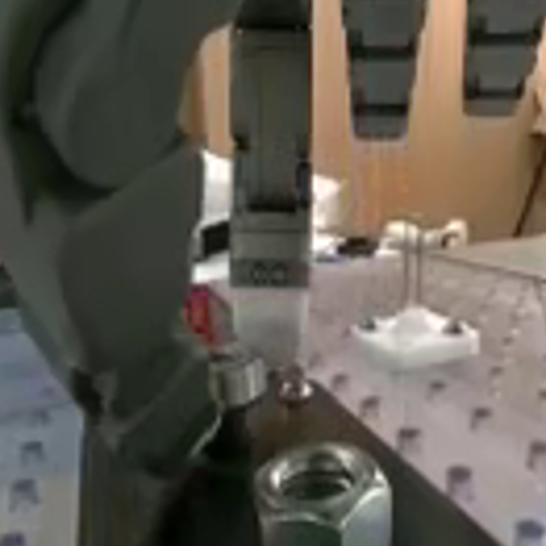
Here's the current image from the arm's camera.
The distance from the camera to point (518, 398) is 16.9 cm.
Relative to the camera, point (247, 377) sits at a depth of 13.8 cm.
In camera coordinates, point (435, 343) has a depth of 20.4 cm.
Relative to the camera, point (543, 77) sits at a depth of 317.8 cm.
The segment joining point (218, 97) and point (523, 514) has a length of 246.6 cm.
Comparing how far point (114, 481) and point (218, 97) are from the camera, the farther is point (218, 97).
